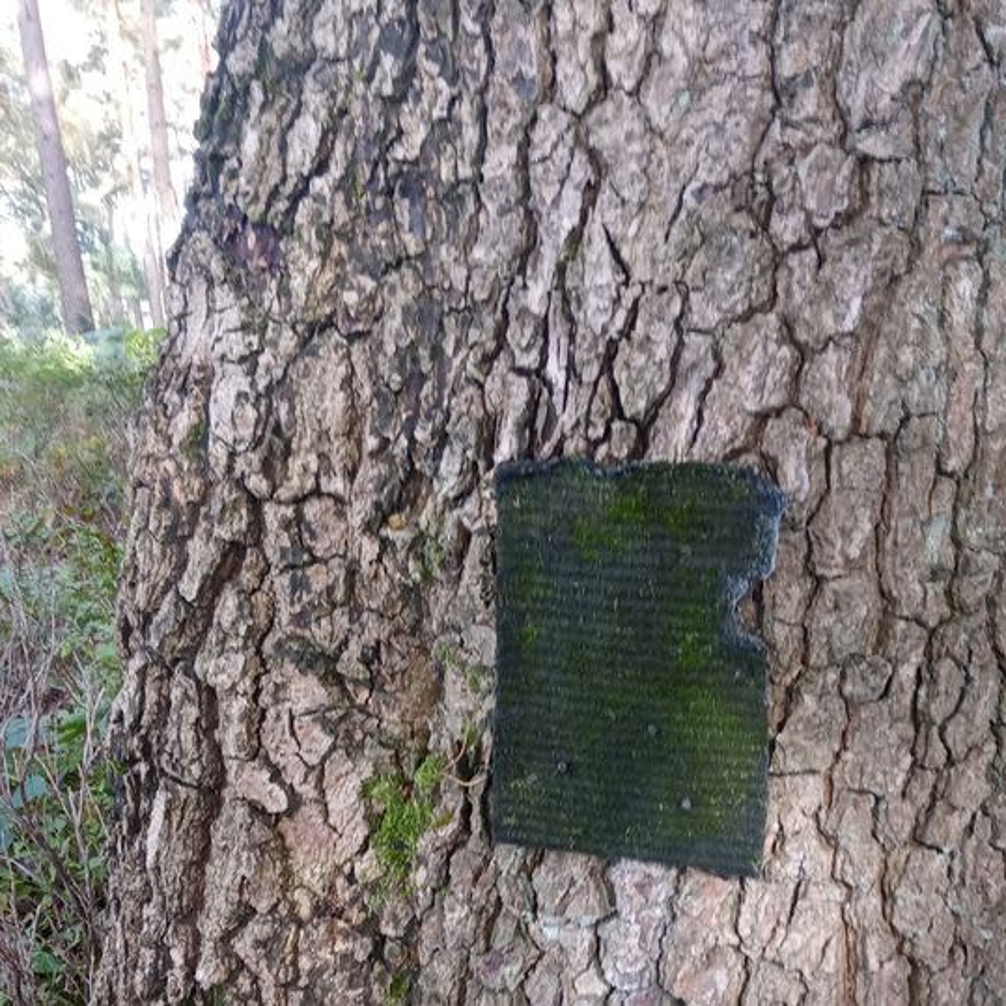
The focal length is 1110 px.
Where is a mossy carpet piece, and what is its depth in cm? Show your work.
Location: (633, 659)
Edge pixels: (626, 465), (637, 857)
Apparent span = sqrt((637 - 626)^2 + (857 - 465)^2) = 392 px
True span: about 24.6 cm
Distance from the camera = focal length * true span / apparent span = 1110 * 24.6 / 392 = 69.7 cm
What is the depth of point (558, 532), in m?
0.685
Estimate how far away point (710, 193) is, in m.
0.643
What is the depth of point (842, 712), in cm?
70.0
